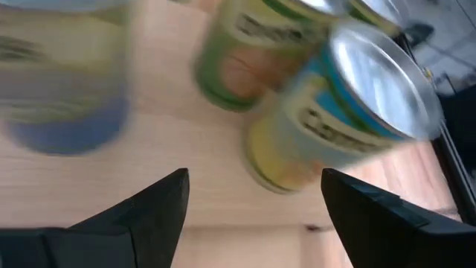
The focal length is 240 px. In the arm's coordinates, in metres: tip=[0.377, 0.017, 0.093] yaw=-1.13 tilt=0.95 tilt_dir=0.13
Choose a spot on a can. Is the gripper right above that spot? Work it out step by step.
Can: at (358, 106)
Where the gripper would land: (217, 205)
Gap right in the image ≈ 0.031 m
Gap up in the image ≈ 0.024 m
Image right, in the arm's axes = (cos(yaw), sin(yaw)) = (cos(-1.13), sin(-1.13)) = (0.427, -0.904)
Image up, in the arm's axes = (-sin(yaw), cos(yaw)) = (0.904, 0.427)
Move = gap right * image right + gap up * image up = 0.031 * (0.427, -0.904) + 0.024 * (0.904, 0.427) = (0.035, -0.018) m
Goal = tip + move = (0.377, 0.017) + (0.035, -0.018) = (0.412, -0.001) m
Length of the move = sqrt(0.035^2 + (-0.018)^2) = 0.039 m
Lined up (within 0.02 m)? 0.039 >= 0.02, so no
